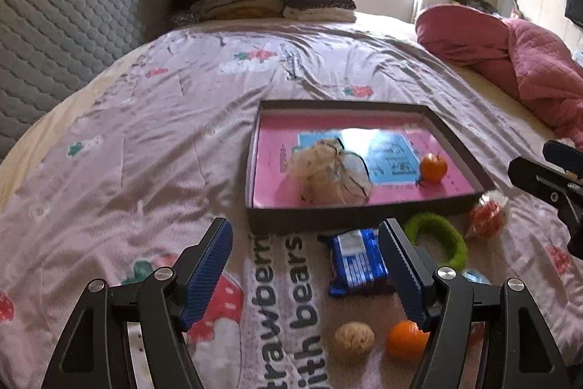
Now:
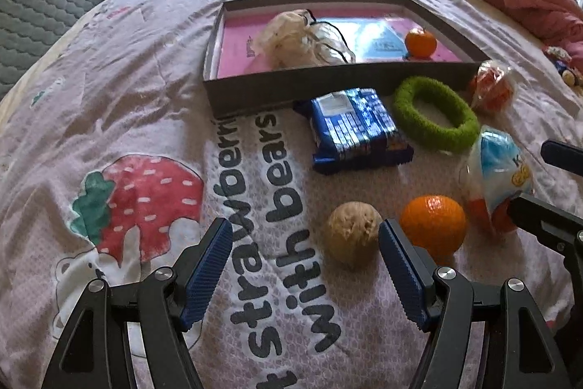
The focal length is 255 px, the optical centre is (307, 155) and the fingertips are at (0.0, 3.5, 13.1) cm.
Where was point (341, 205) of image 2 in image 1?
[345, 324]
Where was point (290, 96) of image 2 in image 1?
[315, 227]
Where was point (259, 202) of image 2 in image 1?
[285, 314]
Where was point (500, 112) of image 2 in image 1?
[492, 237]
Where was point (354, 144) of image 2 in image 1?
[362, 282]
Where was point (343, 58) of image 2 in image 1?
[363, 191]
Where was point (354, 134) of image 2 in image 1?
[363, 273]
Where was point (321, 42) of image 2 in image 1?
[346, 174]
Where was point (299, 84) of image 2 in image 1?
[324, 217]
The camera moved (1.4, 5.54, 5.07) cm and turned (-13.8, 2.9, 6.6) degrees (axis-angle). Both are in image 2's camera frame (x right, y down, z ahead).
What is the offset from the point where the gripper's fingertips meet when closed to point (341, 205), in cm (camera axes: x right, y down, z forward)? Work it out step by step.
Match in image 1: (345, 324)
Lens distortion: too large to triangulate
Depth by eye ≈ 13.9 cm
Right of the camera = (x − centre x) × depth ÷ focal length = (341 − 307) × 13.9 ÷ 255 = 1.9 cm
Down from the camera = (y − centre y) × depth ÷ focal length = (205 − 155) × 13.9 ÷ 255 = 2.7 cm
Offset = (right, down, depth) − fingertips = (1.9, 2.7, 13.9) − (0.0, 3.5, 13.1) = (1.9, -0.8, 0.8) cm
Would the fingertips close on that exact spot? maybe
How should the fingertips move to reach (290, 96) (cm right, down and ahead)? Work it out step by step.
Match in image 1: (315, 227)
Lens distortion: small
Corrected for the turn = (315, 227) rotated by (13.8, -2.9, -6.6) degrees = (306, 163)
Shift in y = 163 − 96 = 67 px
Pixels from centre = 163 − 155 = 8 px
Depth = (focal length × move down − pixels from centre × move ahead) ÷ shift = (255 × 5.54 − 8 × 5.07) ÷ 67 = (1412.7 − 40.56) ÷ 67 = 1372.14 ÷ 67 = 20.5 cm
Right of the camera = (x − centre x) × depth ÷ focal length = (290 − 307) × 20.5 ÷ 255 = -1.4 cm
Down from the camera = (y − centre y) × depth ÷ focal length = (96 − 155) × 20.5 ÷ 255 = -4.7 cm
Offset = (right, down, depth) − fingertips = (-1.4, -4.7, 20.5) − (0.0, 3.5, 13.1) = (-1.4, -8.2, 7.4) cm
Would the fingertips close on that exact spot? no
